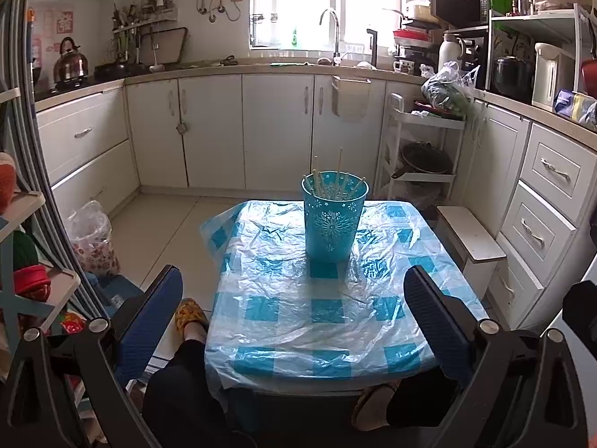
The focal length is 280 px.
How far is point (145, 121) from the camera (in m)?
1.459
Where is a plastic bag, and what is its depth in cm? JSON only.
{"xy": [88, 227], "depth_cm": 87.9}
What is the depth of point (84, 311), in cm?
44.3
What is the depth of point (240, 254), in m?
0.578
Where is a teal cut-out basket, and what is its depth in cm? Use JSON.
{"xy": [331, 221], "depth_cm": 51.2}
